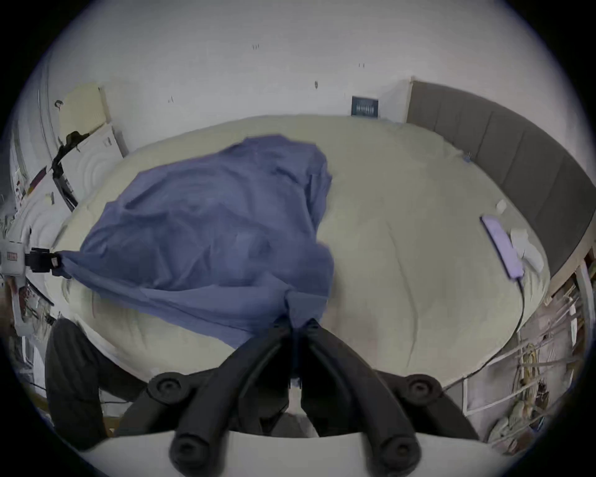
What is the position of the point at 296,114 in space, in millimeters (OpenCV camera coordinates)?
(-10, -780, 935)

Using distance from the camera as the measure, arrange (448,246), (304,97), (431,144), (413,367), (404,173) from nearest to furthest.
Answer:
(413,367), (448,246), (404,173), (431,144), (304,97)

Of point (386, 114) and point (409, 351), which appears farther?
point (386, 114)

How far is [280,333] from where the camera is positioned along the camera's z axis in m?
0.084

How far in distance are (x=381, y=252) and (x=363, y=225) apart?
54mm

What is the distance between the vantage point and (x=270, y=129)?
2.220 feet

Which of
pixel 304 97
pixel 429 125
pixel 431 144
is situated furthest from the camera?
pixel 304 97

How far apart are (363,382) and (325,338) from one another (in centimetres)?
3.4

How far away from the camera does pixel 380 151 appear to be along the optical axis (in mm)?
461

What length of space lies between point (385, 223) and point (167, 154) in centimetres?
91.2

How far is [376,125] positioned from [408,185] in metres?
0.644

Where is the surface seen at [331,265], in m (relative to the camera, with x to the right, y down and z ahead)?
(0.039, 0.032, 0.206)

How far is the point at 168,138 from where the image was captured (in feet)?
3.218

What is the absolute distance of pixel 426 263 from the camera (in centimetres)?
21.3

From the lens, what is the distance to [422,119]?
74.1 centimetres

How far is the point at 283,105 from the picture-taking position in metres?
0.892

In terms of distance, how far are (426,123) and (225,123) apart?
49.26 inches

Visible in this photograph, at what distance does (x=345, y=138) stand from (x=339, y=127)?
0.659 ft

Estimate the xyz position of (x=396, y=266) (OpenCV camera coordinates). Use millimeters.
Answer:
(133, 38, 214)

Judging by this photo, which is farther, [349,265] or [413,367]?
[349,265]

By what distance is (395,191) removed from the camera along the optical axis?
0.321 metres

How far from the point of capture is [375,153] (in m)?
0.448
